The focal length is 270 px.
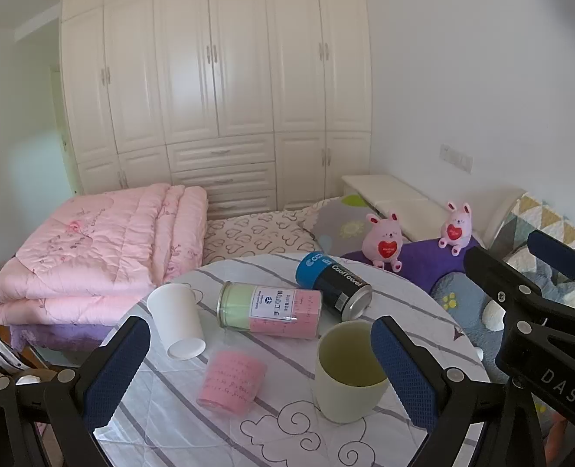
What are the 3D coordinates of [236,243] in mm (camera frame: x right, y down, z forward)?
(-262, 50, 1360)

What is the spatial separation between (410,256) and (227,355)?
26.02 inches

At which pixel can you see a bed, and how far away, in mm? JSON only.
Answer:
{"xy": [256, 234], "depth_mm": 1436}

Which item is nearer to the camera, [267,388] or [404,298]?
[267,388]

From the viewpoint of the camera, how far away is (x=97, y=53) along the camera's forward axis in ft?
3.96

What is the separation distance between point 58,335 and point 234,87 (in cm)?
177.0

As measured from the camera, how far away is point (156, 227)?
1026mm

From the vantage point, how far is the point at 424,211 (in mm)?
1275

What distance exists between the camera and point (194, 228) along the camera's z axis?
43.92 inches

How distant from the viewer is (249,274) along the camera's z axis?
462 mm

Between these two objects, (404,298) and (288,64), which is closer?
(404,298)

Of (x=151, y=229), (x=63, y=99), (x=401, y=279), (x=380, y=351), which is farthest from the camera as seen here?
(x=63, y=99)

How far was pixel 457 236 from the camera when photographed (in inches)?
29.35

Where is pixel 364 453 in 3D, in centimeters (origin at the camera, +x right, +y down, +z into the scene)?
(8.8, 22.2, 19.6)

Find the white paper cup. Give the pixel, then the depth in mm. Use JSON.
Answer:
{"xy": [177, 321], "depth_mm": 294}

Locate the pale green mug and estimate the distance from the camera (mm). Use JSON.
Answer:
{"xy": [349, 372], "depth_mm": 253}

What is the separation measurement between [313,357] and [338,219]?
3.355ft

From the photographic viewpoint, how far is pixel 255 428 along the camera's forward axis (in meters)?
0.23

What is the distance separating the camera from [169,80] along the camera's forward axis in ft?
4.89

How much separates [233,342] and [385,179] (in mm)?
1629
